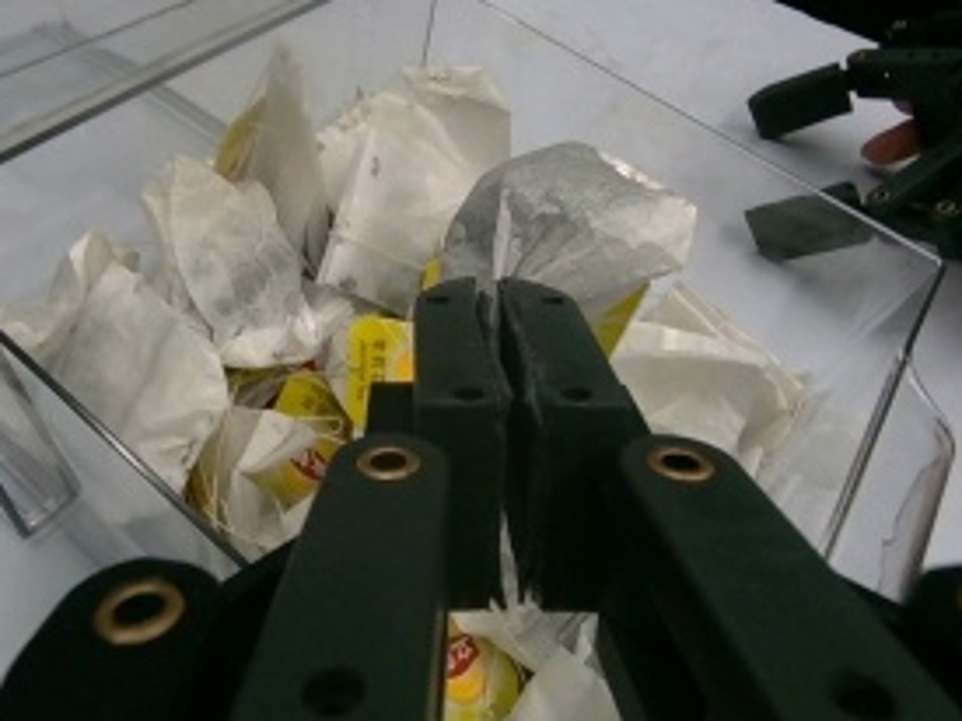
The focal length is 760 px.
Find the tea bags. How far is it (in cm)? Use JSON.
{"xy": [250, 264], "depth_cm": 17.6}
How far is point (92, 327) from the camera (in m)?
0.167
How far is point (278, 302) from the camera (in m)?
0.171
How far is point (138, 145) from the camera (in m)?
0.158
